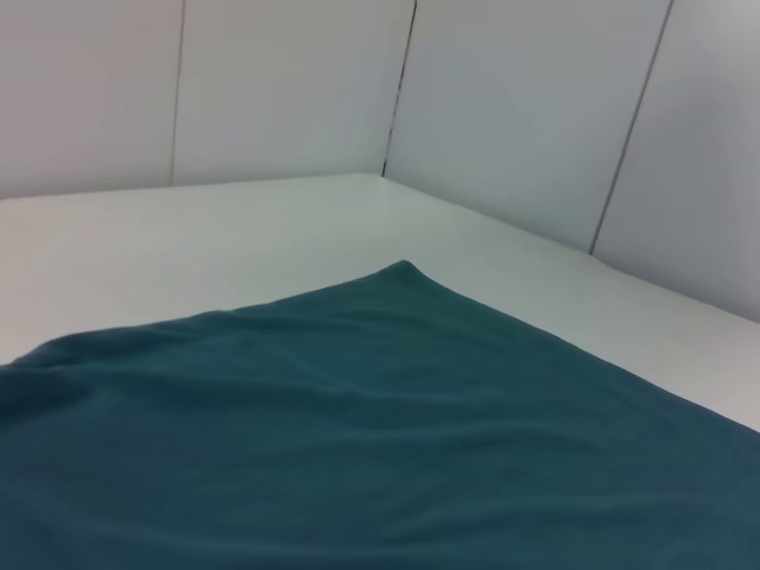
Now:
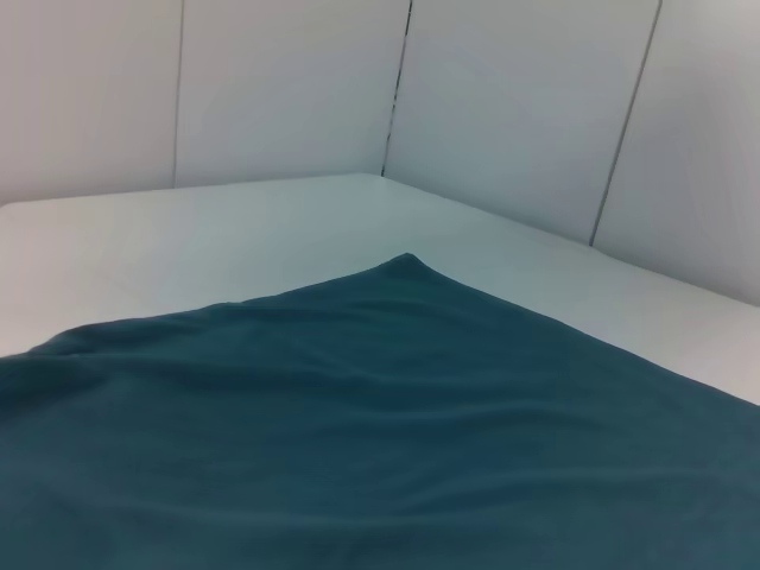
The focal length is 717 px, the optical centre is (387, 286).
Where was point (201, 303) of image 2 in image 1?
[192, 311]
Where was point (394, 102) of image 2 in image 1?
[397, 103]
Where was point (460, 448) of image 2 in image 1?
[450, 472]
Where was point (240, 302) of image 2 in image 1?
[231, 310]
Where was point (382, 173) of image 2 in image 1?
[383, 174]
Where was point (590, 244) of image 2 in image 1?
[590, 252]
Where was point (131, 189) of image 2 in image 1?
[126, 186]
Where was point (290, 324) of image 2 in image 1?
[282, 335]
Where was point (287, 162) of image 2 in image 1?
[287, 161]
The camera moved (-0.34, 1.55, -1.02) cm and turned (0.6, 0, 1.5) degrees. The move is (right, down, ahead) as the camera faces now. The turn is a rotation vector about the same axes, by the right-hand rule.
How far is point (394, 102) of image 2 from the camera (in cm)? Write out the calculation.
Same point in image 1: (397, 103)
Lens distortion: small
Corrected for the turn = (397, 103) rotated by (-0.6, 0, -1.5) degrees = (392, 111)
Parallax in y = 111 - 102 = 9 px, too small to triangulate
Estimated depth: about 115.9 cm
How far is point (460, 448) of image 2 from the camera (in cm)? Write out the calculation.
Same point in image 1: (450, 472)
Lens distortion: small
Corrected for the turn = (450, 472) rotated by (-0.6, 0, -1.5) degrees = (455, 478)
Parallax in y = 478 - 448 = 30 px
Pixels from centre = 478 - 286 = 192 px
Depth = (focal length * move down - pixels from centre * move ahead) / parallax = (717 * 1.55 - 192 * (-1.02)) / 30 = (1111.35 - (-195.84)) / 30 = 1307.19 / 30 = 43.6 cm
